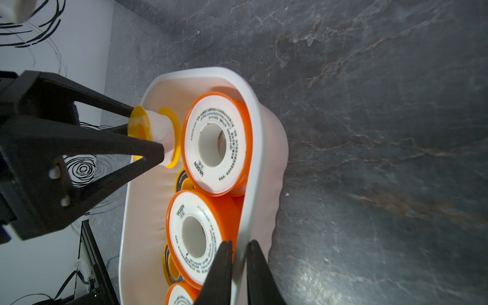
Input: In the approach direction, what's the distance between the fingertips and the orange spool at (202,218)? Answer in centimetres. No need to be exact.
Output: About 3 cm
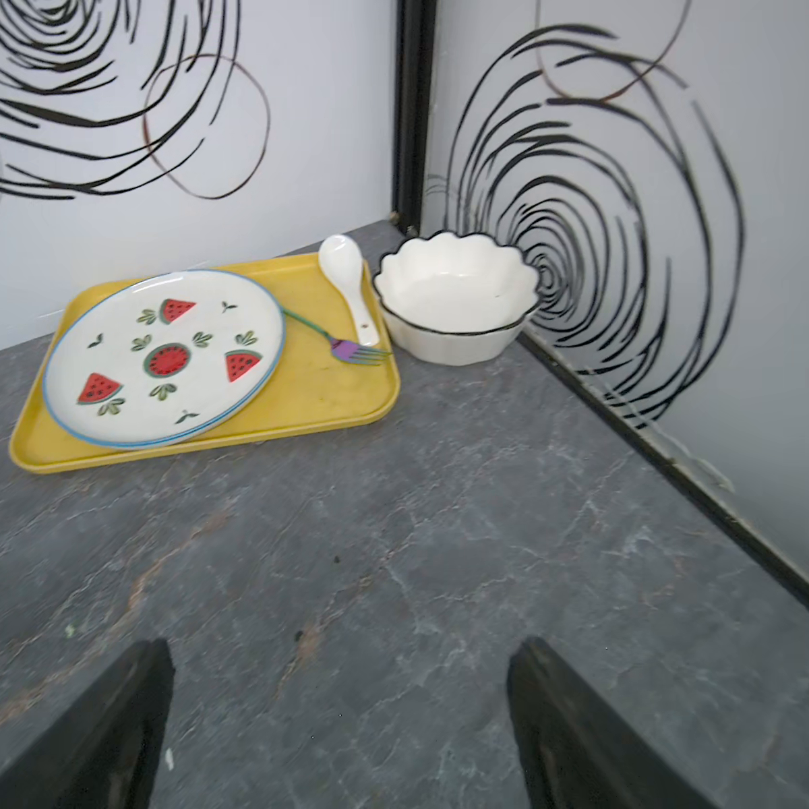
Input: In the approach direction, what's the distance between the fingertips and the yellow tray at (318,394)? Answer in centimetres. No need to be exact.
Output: About 27 cm
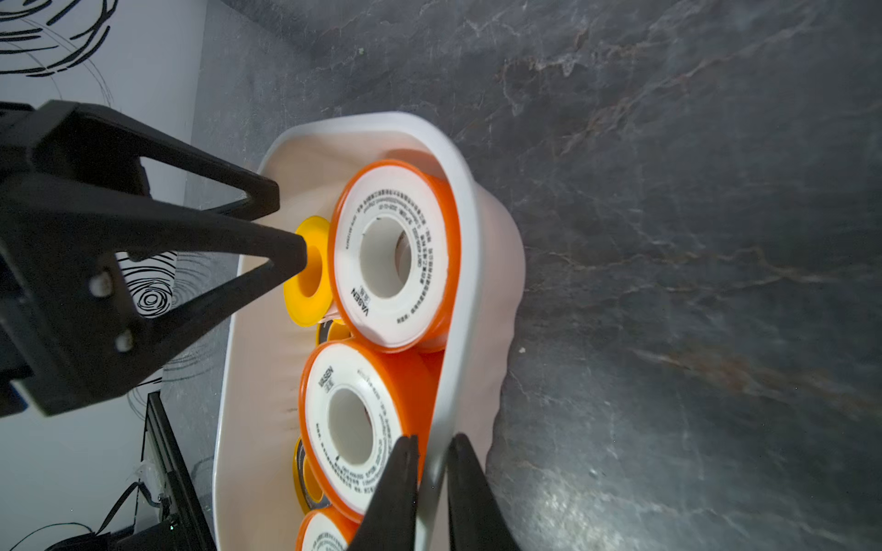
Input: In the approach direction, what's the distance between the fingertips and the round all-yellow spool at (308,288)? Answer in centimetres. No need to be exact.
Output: About 9 cm
